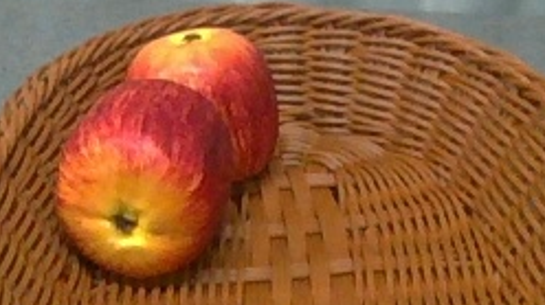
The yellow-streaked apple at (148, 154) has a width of 2.4 in.
